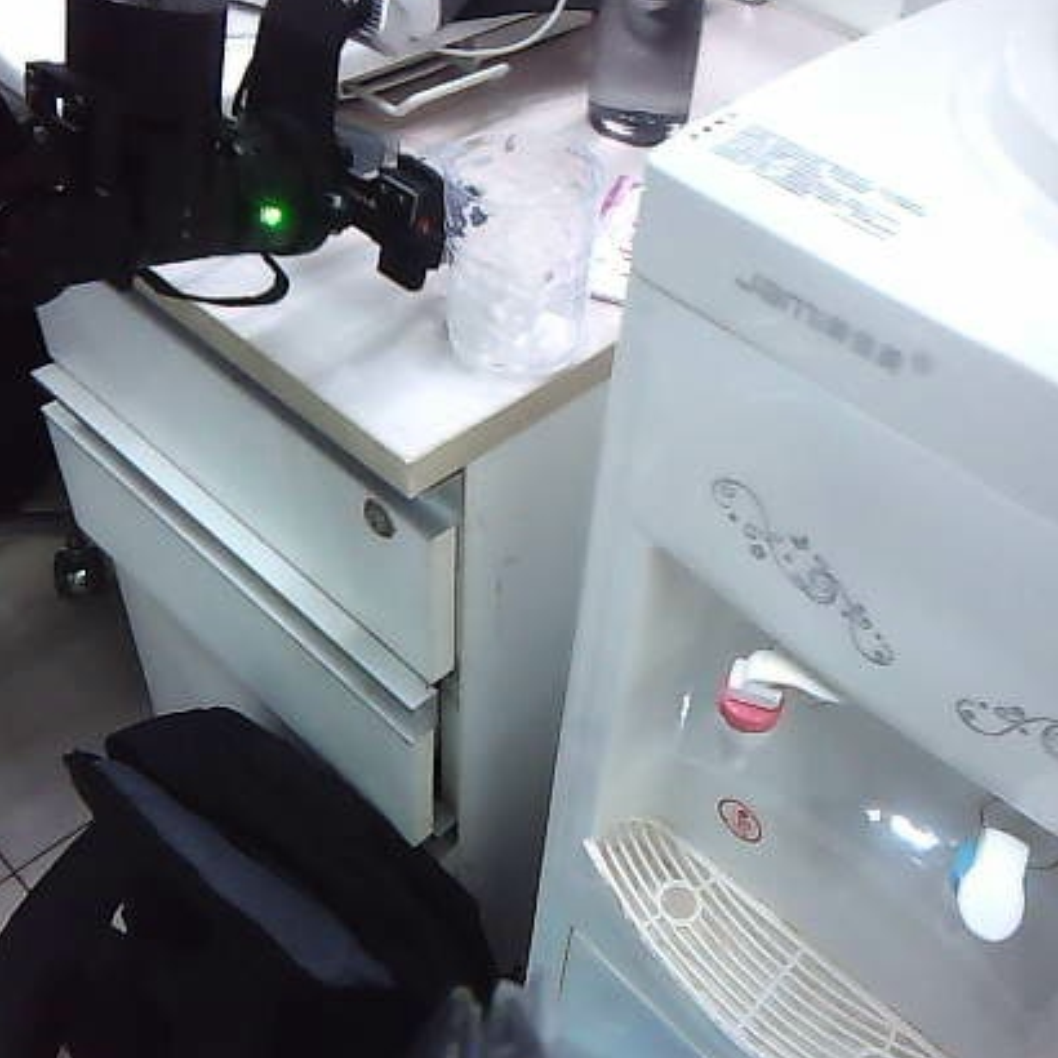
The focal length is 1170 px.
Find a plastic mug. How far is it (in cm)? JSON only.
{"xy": [522, 251], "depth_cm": 56.6}
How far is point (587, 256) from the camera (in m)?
0.598
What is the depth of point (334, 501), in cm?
66.7
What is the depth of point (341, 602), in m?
0.727
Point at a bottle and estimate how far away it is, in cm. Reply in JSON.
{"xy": [651, 45], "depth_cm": 76.0}
